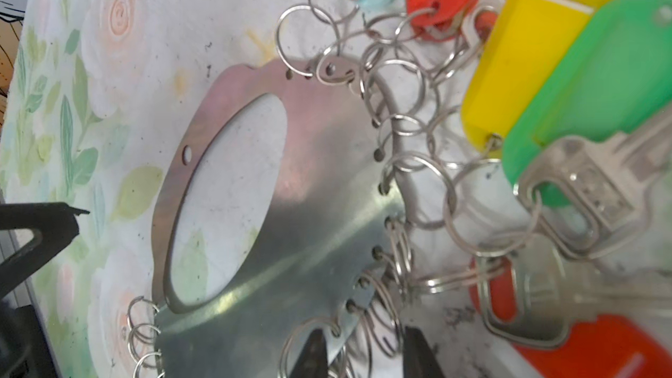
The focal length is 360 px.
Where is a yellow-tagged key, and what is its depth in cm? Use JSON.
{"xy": [549, 9], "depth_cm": 8.1}
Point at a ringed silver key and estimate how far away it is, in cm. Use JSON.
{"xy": [605, 175], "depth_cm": 8.1}
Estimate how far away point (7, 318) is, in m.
0.079
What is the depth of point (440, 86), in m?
0.104
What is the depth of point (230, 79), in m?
0.157
